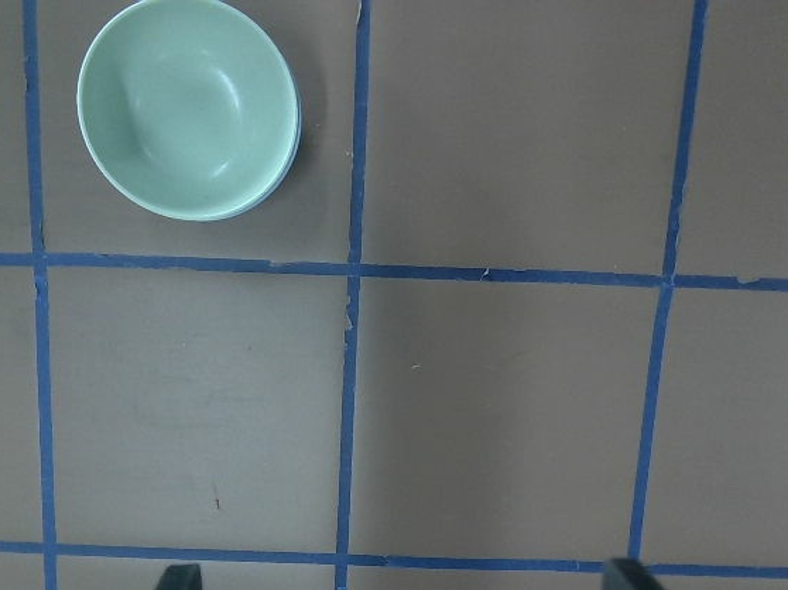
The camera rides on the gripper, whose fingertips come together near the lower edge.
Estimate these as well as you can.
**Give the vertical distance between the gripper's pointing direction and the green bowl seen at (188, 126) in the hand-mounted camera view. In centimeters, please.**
up by 17.6 centimeters

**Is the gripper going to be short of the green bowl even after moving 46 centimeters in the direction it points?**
no

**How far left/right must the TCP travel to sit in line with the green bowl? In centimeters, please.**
left by 12.9 centimeters

